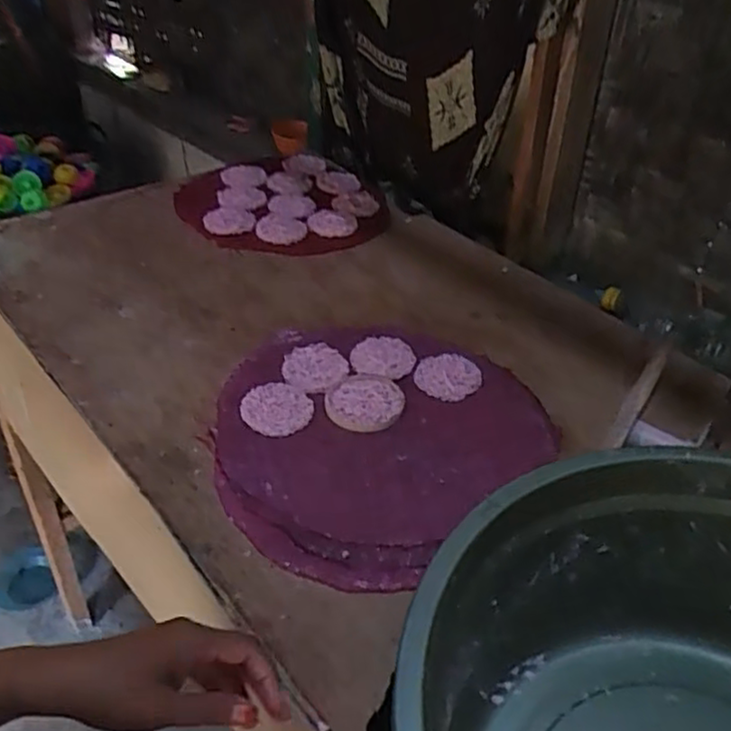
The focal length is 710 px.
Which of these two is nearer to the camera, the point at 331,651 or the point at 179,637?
the point at 179,637

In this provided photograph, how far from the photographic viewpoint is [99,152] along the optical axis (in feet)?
5.947

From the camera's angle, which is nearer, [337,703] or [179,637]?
[179,637]

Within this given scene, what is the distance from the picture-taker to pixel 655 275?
3.724 feet

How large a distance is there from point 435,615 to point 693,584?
10.59 inches

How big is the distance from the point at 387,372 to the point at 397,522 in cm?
23.6

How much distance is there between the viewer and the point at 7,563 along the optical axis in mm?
1709

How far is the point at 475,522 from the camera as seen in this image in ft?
1.466

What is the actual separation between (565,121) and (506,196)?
6.21 inches

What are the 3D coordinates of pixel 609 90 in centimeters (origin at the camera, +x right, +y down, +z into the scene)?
(37.0, -41.6, 108.1)

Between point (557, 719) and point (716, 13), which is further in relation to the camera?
point (716, 13)

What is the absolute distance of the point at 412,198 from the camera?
1253 millimetres

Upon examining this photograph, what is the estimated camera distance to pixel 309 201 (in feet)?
3.869

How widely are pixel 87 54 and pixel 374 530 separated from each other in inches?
75.76

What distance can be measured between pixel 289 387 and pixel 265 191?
513 mm

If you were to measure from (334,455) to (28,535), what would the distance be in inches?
58.59

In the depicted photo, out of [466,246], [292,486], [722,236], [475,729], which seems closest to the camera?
[475,729]

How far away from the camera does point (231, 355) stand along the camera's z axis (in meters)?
0.862

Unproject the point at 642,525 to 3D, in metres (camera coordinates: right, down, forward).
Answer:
(0.207, 0.120, 0.534)

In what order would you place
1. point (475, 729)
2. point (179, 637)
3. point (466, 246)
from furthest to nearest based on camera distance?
point (466, 246), point (475, 729), point (179, 637)

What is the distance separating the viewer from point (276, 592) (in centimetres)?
60.8

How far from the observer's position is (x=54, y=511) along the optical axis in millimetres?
1375

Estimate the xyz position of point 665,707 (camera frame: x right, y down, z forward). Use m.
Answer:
(0.228, 0.261, 0.543)
